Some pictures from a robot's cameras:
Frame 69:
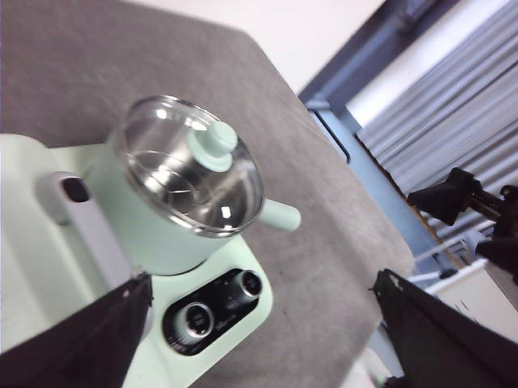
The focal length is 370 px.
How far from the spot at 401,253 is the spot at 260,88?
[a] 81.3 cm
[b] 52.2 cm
b
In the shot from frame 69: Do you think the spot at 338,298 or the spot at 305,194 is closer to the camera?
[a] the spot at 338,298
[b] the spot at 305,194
a
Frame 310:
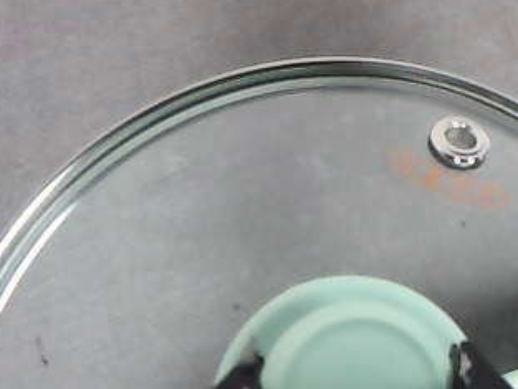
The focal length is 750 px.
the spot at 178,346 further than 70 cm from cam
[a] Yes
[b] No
b
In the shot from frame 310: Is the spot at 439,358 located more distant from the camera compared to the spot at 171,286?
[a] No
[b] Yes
a
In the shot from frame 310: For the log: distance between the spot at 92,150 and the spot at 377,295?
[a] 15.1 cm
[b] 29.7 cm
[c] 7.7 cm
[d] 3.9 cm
c
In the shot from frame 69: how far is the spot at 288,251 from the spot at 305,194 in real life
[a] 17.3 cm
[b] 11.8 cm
a
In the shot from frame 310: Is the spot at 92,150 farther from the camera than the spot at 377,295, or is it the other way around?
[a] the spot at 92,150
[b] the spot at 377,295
a
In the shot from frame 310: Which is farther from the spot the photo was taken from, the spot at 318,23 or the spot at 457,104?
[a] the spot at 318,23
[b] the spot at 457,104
a
